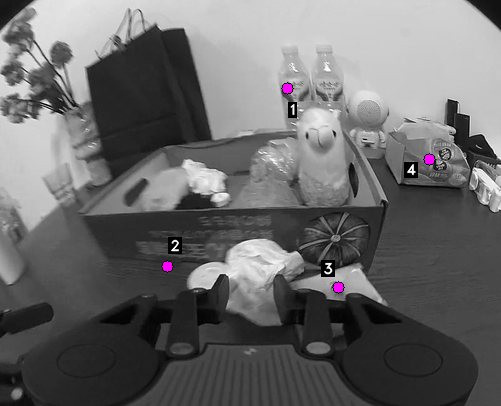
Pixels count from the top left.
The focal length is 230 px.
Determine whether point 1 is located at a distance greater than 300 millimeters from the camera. Yes
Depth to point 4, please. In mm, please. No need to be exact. It's about 251 millimeters away.
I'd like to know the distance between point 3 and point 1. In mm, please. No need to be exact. Just about 365 millimeters.
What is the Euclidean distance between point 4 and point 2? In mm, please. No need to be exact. Close to 371 millimeters.
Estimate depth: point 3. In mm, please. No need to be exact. 157 millimeters, roughly.
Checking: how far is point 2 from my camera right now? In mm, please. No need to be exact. Roughly 234 millimeters.
